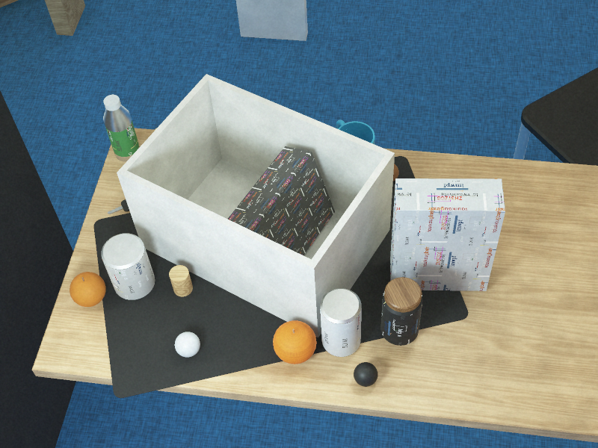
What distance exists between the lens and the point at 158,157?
1545 mm

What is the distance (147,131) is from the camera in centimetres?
182.0

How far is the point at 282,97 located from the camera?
9.740ft

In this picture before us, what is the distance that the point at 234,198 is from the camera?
1702 millimetres

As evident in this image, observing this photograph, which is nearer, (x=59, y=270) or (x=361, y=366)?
(x=361, y=366)

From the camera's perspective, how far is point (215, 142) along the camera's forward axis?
67.35 inches

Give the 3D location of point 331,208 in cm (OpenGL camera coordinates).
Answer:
(6.0, 2.8, -164.0)

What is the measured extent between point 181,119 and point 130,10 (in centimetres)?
184.3

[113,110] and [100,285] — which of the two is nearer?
[100,285]

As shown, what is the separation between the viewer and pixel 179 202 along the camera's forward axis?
4.690 ft

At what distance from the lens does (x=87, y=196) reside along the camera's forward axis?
276.1 centimetres

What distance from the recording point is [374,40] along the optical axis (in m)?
3.106

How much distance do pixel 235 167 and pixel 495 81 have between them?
1490 millimetres

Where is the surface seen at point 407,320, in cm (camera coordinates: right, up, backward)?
(17.5, -15.6, -143.3)

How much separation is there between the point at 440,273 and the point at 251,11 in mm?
1770

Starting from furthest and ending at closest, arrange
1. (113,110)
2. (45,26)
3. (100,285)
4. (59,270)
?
(45,26)
(59,270)
(113,110)
(100,285)

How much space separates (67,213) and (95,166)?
0.634 ft
